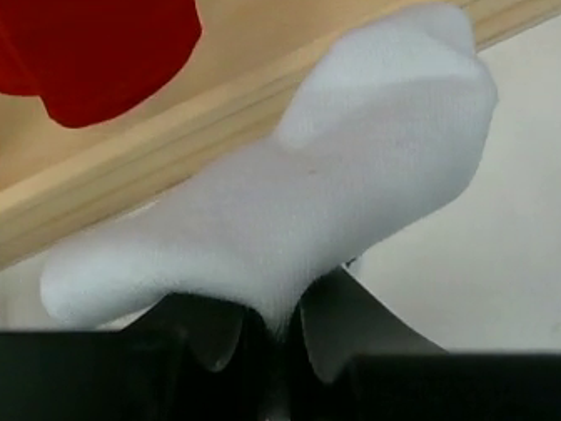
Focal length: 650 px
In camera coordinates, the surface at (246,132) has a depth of 395mm.
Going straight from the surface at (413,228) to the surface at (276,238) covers 261mm.
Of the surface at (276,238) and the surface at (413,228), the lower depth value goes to the surface at (276,238).
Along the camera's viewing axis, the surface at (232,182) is 103mm out.
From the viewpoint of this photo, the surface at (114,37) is 268mm away.
